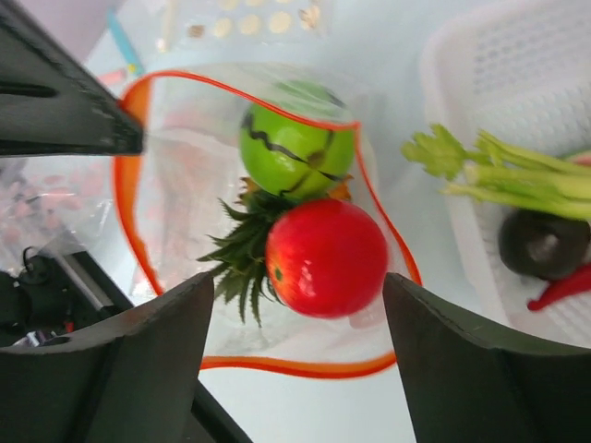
> Does the red fruit at 328,257 fit in 4 cm of space side to side? True or false?
False
> What depth would a depth sensor at the camera report for the pineapple (cm)? No need to be exact.
The pineapple sits about 28 cm away.
> depth from camera for the white basket
Use cm. No need to be exact.
Approximately 31 cm.
> Now determine: the red fruit at 328,257 or the red chili, which is farther from the camera?
The more distant is the red chili.
